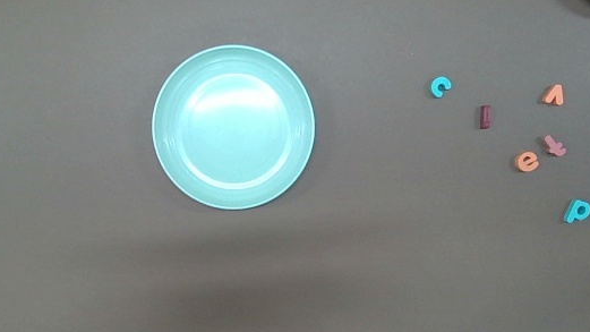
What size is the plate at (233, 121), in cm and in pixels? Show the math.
True size: about 19.7 cm
Edges: (233, 45), (233, 209)
Apparent size = 209 - 45 = 164 px
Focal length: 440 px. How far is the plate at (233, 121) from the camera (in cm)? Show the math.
Distance = focal length * true size / apparent size = 440 * 19.7 / 164 = 52.9 cm
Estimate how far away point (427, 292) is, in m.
0.589
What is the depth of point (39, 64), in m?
0.546
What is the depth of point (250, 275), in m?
0.586
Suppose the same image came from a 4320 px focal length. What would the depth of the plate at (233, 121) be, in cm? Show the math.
Distance = focal length * true size / apparent size = 4320 * 19.7 / 164 = 518.9 cm
